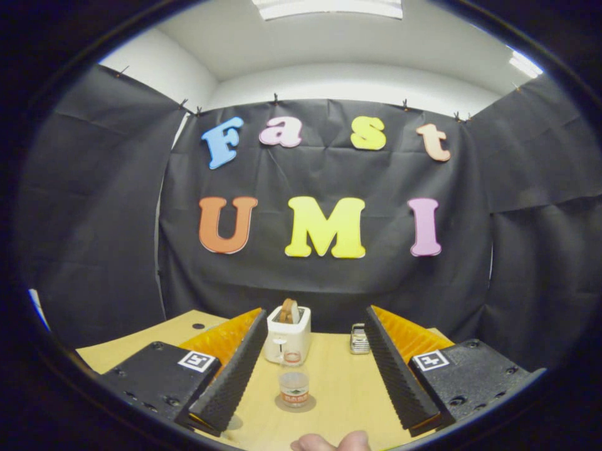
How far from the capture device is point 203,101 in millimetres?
1279

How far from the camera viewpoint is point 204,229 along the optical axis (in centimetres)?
98.6

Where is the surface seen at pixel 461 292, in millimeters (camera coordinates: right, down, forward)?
(769, 367, 714)

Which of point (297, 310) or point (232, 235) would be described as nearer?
point (297, 310)

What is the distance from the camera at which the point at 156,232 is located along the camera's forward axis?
97.9 cm

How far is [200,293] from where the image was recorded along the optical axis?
2.987 feet

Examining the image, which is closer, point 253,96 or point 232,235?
point 232,235

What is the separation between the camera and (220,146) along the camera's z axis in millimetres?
1091

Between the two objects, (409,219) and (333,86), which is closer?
(409,219)

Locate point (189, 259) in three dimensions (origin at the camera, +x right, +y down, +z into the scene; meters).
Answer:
(-0.588, 0.197, 0.951)

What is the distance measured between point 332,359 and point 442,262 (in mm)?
687

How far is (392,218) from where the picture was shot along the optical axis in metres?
0.85

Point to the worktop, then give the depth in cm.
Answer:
[340,382], 35.9 cm

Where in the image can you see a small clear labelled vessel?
(294, 388)

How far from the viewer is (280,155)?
40.04 inches

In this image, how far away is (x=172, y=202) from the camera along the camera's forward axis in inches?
39.40

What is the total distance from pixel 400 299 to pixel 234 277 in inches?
29.97

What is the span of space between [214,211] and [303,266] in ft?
1.82

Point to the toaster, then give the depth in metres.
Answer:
(288, 338), 0.479 metres

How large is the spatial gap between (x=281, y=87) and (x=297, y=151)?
762 mm
